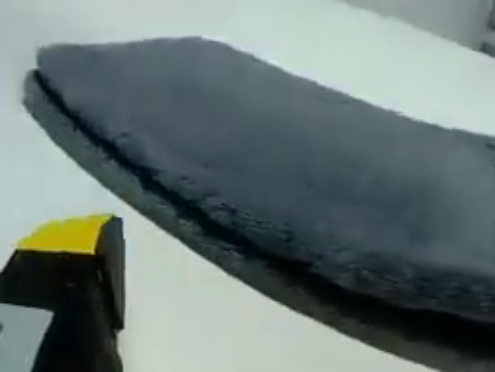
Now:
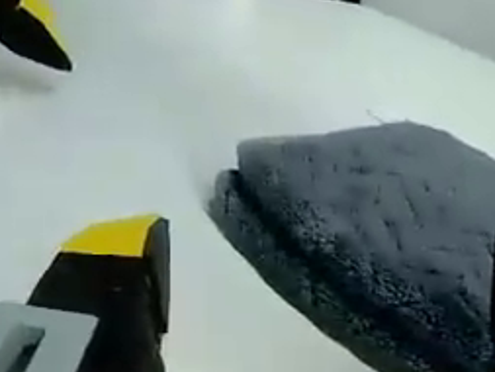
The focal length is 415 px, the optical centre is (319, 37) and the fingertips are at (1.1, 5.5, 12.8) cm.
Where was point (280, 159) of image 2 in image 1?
[74, 62]
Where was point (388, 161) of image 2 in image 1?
[164, 67]
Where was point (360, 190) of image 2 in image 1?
[143, 91]
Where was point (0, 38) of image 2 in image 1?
out of view
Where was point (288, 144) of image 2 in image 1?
[78, 50]
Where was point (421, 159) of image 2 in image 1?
[197, 65]
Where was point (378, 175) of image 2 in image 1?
[156, 78]
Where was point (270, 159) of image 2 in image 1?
[65, 62]
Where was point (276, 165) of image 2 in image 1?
[71, 67]
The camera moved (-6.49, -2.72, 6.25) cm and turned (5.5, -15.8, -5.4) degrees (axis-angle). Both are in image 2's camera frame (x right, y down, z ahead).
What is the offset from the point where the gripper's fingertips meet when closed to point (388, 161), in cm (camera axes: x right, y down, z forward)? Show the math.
In image 1: (164, 67)
Lens distortion: too large to triangulate
Estimated depth ≈ 18.9 cm
Right of the camera ≈ 3.3 cm
Down from the camera ≈ 5.9 cm
From the fingertips = (right, down, depth) − fingertips = (3.3, 5.9, 18.9) − (1.1, 5.5, 12.8) = (2.2, 0.4, 6.1) cm
Between the fingers? no
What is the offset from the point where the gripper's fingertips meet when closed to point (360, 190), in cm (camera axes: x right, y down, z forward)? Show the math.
In image 1: (143, 91)
Lens distortion: too large to triangulate
Estimated depth ≈ 15.7 cm
Right of the camera ≈ 1.7 cm
Down from the camera ≈ 6.1 cm
From the fingertips = (right, down, depth) − fingertips = (1.7, 6.1, 15.7) − (1.1, 5.5, 12.8) = (0.6, 0.6, 2.9) cm
Between the fingers? no
